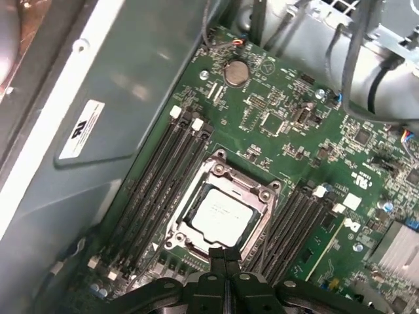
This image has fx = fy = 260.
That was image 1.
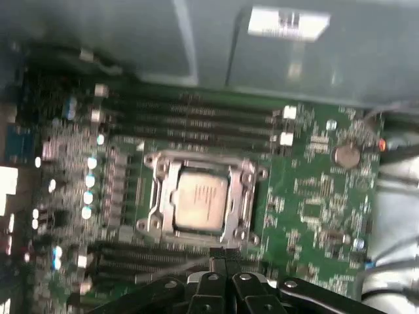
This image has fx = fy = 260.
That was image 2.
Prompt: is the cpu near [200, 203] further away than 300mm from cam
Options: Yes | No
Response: No

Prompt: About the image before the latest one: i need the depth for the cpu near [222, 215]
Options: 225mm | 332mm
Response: 225mm

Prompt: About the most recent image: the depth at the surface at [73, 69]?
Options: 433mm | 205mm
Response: 205mm

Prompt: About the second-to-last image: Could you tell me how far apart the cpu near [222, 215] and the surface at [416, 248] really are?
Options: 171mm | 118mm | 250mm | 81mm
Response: 171mm

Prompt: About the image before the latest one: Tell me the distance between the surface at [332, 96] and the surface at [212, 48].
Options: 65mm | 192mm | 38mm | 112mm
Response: 112mm

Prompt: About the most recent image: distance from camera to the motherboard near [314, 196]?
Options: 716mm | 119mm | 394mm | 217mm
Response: 217mm

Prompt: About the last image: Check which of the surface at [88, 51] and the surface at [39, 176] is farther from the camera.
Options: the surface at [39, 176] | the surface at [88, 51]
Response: the surface at [39, 176]

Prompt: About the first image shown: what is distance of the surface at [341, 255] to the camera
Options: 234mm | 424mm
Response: 234mm

